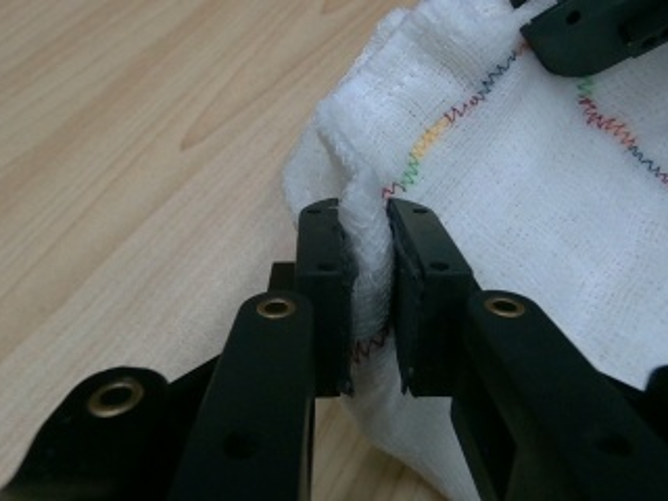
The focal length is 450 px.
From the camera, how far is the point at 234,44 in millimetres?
163

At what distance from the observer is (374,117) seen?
0.106m

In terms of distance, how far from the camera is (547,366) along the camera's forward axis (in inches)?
2.38

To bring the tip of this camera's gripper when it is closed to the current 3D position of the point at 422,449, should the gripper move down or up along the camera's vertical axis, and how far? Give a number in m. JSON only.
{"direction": "down", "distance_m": 0.033}

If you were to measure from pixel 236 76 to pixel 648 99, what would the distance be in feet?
0.419

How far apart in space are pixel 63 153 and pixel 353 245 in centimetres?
10.8

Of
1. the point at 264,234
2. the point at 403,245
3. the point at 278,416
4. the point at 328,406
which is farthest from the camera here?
the point at 264,234

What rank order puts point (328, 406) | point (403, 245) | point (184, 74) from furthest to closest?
point (184, 74) > point (328, 406) > point (403, 245)

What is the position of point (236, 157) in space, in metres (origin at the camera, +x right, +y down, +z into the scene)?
(-0.031, -0.029, 0.143)

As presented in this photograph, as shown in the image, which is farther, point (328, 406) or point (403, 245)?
point (328, 406)

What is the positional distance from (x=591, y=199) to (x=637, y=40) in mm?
37

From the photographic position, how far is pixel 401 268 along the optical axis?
8.9 cm

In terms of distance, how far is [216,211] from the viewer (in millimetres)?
135

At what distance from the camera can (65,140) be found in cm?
14.6

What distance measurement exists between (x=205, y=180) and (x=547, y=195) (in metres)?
0.097

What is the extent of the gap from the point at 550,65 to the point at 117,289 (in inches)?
4.89

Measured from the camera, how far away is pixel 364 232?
0.306ft

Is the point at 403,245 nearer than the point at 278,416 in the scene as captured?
No

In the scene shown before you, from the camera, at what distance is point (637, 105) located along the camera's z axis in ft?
0.418

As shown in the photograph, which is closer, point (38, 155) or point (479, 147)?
point (479, 147)

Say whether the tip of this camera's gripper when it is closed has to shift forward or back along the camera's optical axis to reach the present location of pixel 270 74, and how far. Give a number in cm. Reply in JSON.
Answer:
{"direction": "forward", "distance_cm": 4.5}

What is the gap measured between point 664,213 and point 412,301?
0.259 ft

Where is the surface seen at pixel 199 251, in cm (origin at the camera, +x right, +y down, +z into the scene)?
(-3.9, 0.0, 13.0)

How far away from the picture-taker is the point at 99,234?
0.132 meters

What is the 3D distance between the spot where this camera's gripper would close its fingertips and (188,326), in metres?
0.051

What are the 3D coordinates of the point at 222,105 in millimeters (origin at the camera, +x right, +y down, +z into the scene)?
(-38, -49, 152)

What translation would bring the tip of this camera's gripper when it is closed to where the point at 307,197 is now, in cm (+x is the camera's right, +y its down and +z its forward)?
(-1.6, -2.0, 0.4)
